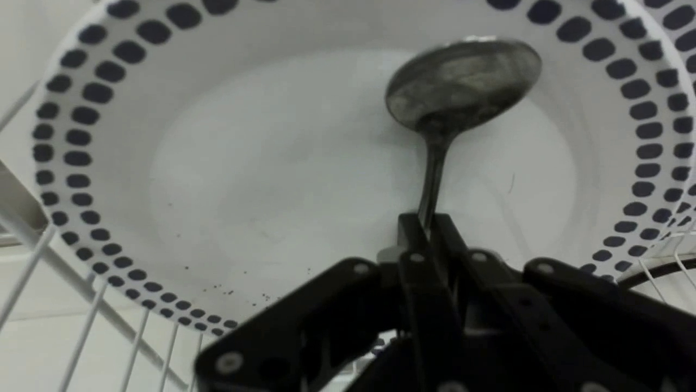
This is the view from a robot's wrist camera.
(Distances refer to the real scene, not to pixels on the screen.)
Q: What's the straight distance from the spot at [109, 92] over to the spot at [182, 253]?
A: Best guess: 96 mm.
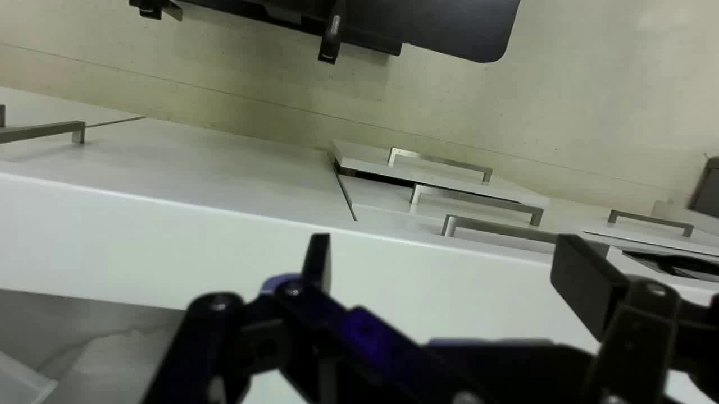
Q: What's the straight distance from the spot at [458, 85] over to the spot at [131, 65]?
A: Best guess: 660 mm.
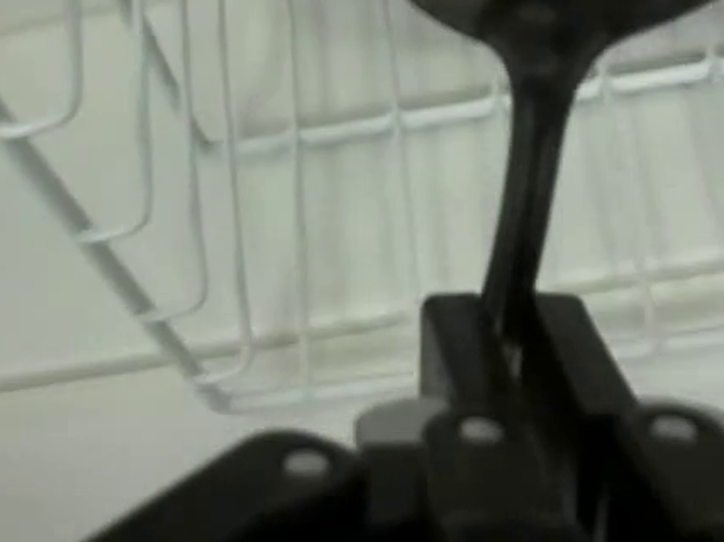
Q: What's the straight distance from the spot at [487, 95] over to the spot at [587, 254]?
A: Best guess: 70 mm.
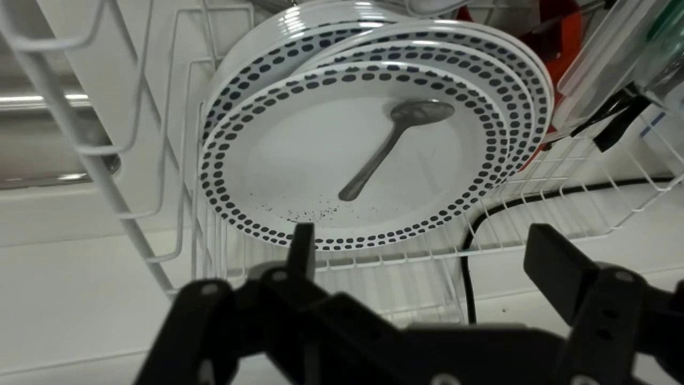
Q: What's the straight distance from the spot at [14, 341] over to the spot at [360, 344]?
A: Best guess: 511 mm.
